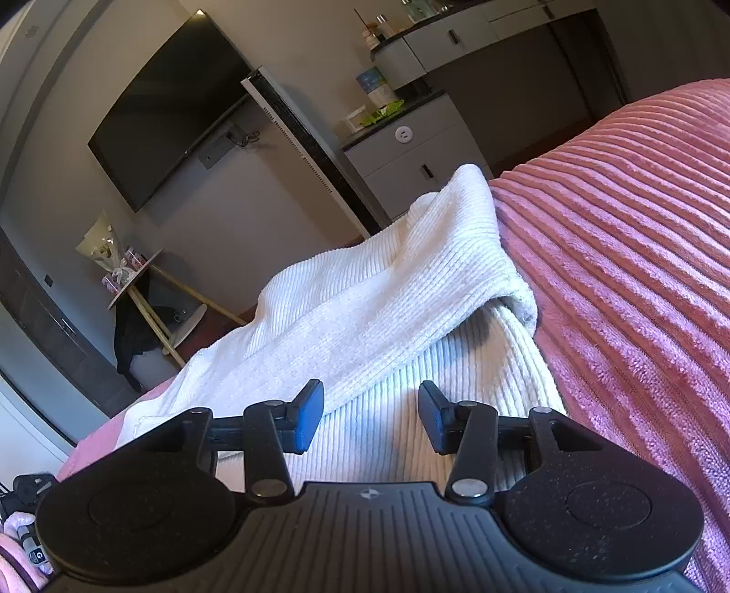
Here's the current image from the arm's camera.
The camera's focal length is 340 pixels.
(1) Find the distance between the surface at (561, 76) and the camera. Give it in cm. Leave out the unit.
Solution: 113
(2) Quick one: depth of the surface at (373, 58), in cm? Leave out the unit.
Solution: 104
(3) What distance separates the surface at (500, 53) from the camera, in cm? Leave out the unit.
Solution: 111
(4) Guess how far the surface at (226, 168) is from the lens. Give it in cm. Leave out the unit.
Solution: 147
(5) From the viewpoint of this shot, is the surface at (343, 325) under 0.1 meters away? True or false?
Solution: false
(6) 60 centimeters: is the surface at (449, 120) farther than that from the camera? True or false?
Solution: true
